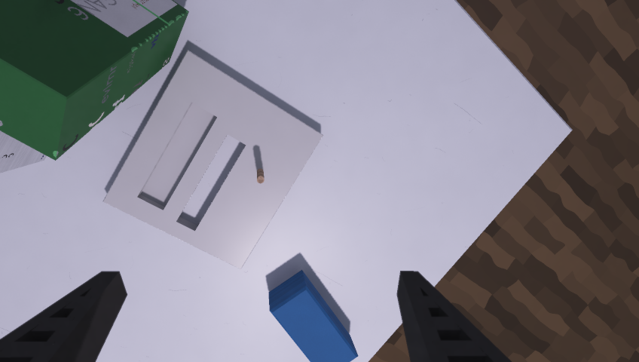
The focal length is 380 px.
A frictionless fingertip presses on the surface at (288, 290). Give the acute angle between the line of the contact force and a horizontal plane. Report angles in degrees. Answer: 0
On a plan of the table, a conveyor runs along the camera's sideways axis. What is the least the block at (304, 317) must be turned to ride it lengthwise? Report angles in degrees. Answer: 57
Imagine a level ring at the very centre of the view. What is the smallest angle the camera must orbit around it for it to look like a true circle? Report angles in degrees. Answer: 15
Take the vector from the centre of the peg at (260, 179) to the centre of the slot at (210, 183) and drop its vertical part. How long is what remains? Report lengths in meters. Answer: 0.031
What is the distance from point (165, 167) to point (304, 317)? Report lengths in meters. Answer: 0.129
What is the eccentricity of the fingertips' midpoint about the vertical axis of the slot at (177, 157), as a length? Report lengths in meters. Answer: 0.048
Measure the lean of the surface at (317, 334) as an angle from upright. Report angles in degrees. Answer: 90
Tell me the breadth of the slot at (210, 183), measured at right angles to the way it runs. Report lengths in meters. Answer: 0.013
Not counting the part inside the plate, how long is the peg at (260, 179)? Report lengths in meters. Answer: 0.024
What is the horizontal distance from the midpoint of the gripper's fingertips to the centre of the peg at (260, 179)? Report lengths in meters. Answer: 0.005
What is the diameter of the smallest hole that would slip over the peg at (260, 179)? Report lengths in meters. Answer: 0.004
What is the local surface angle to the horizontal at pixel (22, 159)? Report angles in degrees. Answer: 90
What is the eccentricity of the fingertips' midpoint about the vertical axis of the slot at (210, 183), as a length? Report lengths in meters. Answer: 0.031
